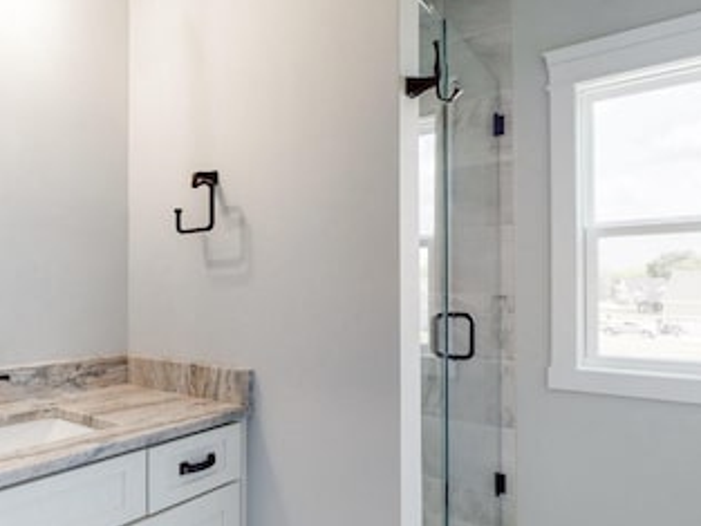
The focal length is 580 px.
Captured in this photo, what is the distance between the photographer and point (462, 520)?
2.56m

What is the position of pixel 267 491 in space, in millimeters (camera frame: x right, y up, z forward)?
(-257, -683, 1691)

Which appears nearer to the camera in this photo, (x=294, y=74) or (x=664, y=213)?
(x=294, y=74)

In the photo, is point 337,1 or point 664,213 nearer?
point 337,1

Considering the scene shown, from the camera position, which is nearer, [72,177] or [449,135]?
[72,177]

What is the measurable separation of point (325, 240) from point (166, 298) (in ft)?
2.12

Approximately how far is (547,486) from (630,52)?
71.9 inches

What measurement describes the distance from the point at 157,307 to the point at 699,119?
86.8 inches

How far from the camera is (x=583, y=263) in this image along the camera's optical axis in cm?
276

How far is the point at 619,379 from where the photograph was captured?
2.65m

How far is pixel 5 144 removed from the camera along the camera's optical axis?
161 centimetres

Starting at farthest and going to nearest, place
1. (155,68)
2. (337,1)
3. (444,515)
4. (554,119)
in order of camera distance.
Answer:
(554,119)
(444,515)
(155,68)
(337,1)

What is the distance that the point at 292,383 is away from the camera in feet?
5.52

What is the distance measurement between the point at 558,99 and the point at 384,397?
5.83ft

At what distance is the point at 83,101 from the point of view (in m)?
1.86

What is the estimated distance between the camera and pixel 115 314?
1957mm

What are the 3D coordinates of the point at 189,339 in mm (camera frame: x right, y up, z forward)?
(-548, -256, 1862)

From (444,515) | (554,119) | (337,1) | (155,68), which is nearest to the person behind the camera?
(337,1)

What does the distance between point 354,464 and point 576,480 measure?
1490mm

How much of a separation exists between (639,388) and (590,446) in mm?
313

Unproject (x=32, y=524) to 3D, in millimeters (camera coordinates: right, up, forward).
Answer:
(-667, -554, 1079)

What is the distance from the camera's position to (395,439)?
5.08ft

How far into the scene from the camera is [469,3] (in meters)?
3.02
